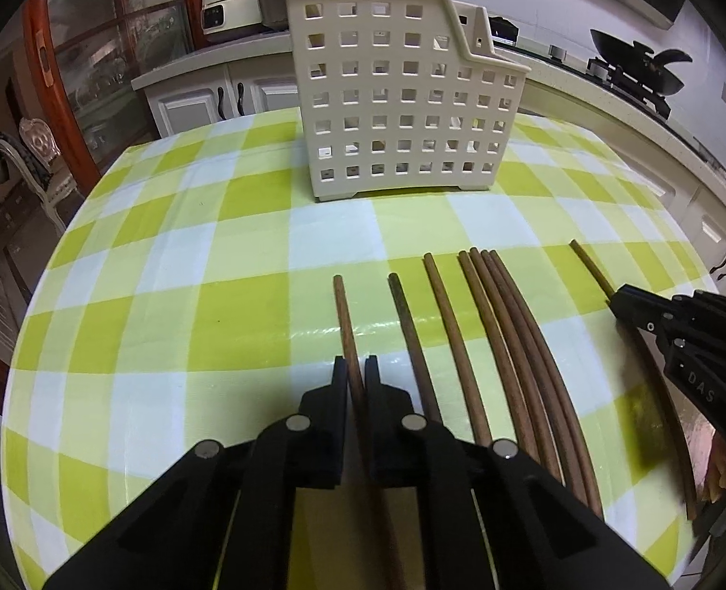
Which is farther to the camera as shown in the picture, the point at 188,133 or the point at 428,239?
the point at 188,133

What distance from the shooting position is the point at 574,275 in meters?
0.164

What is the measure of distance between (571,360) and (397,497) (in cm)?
11.5

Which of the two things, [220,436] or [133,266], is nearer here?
[220,436]

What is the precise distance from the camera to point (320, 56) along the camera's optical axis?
11.4cm

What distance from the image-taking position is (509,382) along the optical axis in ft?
0.406

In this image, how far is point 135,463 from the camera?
0.318ft

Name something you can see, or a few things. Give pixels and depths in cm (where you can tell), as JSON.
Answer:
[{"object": "rice cooker", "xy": [227, 7]}, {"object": "chair", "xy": [37, 146]}, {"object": "green-and-white checked tablecloth", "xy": [189, 290], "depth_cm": 15.7}, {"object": "black wok", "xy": [640, 70]}, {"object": "cream perforated basket", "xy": [396, 98], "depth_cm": 14.2}]

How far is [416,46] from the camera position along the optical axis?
115mm

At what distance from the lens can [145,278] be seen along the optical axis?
163 millimetres

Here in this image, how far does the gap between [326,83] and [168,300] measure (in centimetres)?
15.6

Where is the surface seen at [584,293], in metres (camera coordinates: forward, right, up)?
(0.156, 0.147, 0.001)

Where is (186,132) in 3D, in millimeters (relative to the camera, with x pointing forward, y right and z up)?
(309, -242, 225)

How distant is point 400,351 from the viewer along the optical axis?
0.137 m

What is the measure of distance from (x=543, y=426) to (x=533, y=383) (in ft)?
0.073

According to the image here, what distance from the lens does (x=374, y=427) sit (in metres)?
0.080

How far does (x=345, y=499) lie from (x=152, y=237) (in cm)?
22.3

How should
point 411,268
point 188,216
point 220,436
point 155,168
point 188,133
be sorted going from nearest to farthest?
1. point 220,436
2. point 411,268
3. point 188,216
4. point 155,168
5. point 188,133
